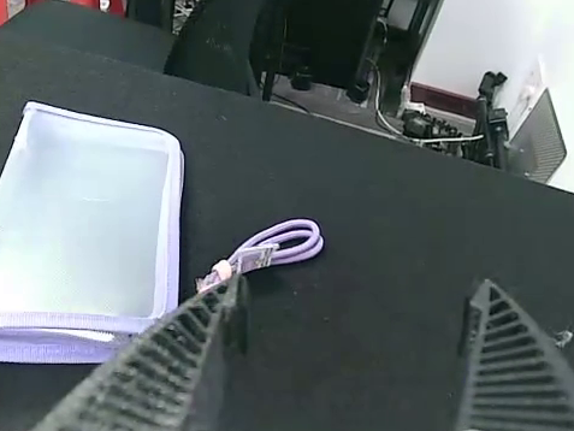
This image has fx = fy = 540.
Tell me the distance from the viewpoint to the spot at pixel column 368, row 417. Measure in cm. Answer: 33.0cm
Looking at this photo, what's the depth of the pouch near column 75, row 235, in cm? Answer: 37.8cm
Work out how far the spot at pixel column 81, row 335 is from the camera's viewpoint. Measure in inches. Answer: 12.6in
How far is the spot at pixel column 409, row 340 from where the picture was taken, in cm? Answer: 36.6cm
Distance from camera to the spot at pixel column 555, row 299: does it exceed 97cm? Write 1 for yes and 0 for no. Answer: 0
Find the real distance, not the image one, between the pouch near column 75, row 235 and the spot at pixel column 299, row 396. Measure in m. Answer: 0.186m
